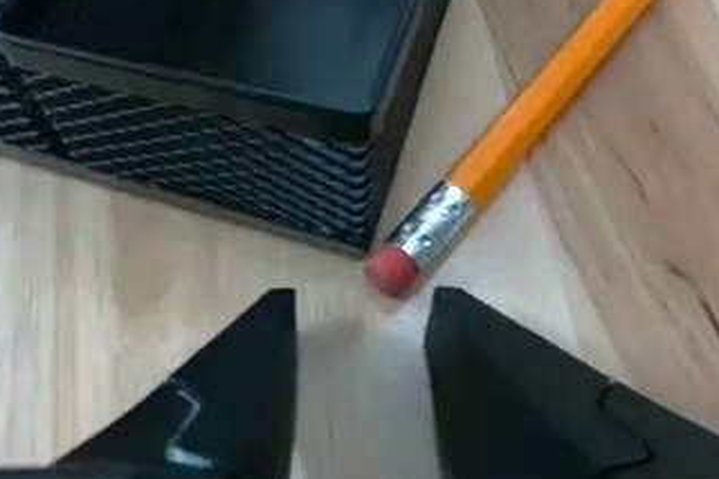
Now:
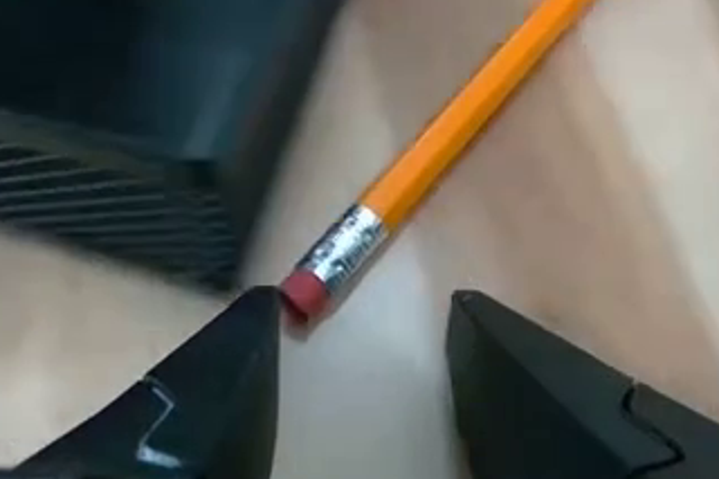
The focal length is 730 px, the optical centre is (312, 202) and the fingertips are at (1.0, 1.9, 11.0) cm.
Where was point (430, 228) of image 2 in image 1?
[546, 174]
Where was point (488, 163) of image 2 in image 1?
[601, 109]
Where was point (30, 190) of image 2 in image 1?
[176, 149]
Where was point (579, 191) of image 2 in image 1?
[703, 135]
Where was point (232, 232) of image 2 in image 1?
[368, 186]
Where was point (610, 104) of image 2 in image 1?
out of view
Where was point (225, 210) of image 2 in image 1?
[366, 163]
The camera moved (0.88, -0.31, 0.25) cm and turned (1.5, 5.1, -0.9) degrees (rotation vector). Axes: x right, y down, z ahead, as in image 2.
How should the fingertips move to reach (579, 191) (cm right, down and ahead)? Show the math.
Match in image 1: (703, 135)
Lens distortion: small
Corrected for the turn = (703, 135) rotated by (-1.5, -5.1, 0.9) degrees = (623, 162)
Parallax in x = 623 - 579 = 44 px
Pixels from centre = 623 - 312 = 311 px
Depth = (focal length * move right - pixels from centre * move ahead) / parallax = (730 * 0.88 - 311 * 0.25) / 44 = (642.4 - 77.75) / 44 = 564.65 / 44 = 12.8 cm
Right of the camera = (x - centre x) * depth / focal length = (579 - 312) * 12.8 / 730 = 4.7 cm
Down from the camera = (y - centre y) * depth / focal length = (191 - 202) * 12.8 / 730 = -0.2 cm
Offset = (right, down, depth) - fingertips = (4.7, -0.2, 12.8) - (1.0, 1.9, 11.0) = (3.7, -2.1, 1.8) cm
Between the fingers? no
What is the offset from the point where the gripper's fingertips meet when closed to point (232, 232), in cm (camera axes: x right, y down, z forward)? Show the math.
Match in image 1: (368, 186)
Lens distortion: small
Corrected for the turn = (368, 186) rotated by (-1.5, -5.1, 0.9) degrees = (303, 206)
Parallax in x = 303 - 232 = 71 px
Pixels from centre = 303 - 312 = -9 px
Depth = (focal length * move right - pixels from centre * move ahead) / parallax = (730 * 0.88 - (-9) * 0.25) / 71 = (642.4 - (-2.25)) / 71 = 644.65 / 71 = 9.1 cm
Right of the camera = (x - centre x) * depth / focal length = (232 - 312) * 9.1 / 730 = -1.0 cm
Down from the camera = (y - centre y) * depth / focal length = (232 - 202) * 9.1 / 730 = 0.4 cm
Offset = (right, down, depth) - fingertips = (-1.0, 0.4, 9.1) - (1.0, 1.9, 11.0) = (-2.0, -1.5, -1.9) cm
Between the fingers? no
